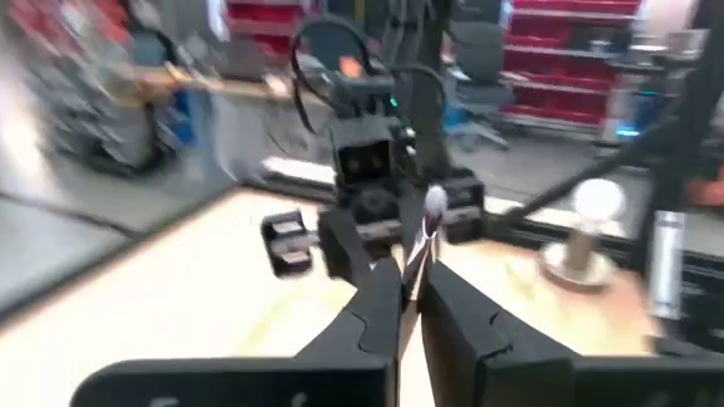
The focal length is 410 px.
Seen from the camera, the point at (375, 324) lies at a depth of 2.7 in.
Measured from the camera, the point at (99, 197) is 112.3 in away.
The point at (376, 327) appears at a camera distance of 2.7 in.
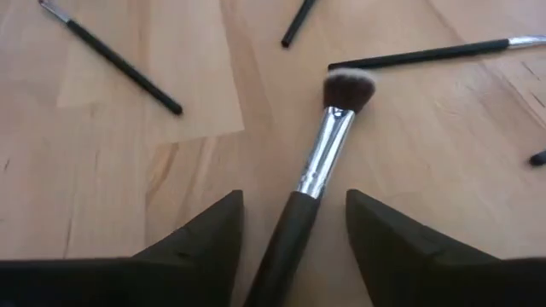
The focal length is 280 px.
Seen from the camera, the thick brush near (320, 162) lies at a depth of 4.1 in.
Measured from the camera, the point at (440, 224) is 3.9 in away.
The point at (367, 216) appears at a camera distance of 3.4 in.
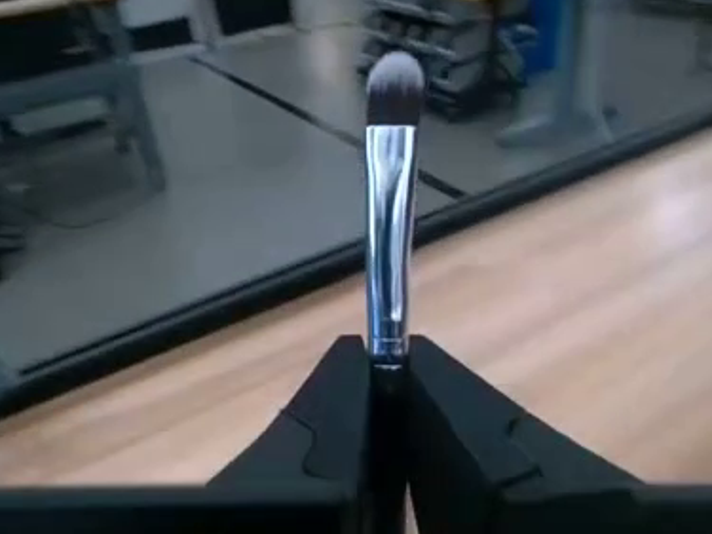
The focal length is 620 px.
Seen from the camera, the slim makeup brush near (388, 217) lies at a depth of 3.9 in.
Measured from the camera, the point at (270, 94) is 158.7 in away.
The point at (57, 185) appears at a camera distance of 118.9 in.
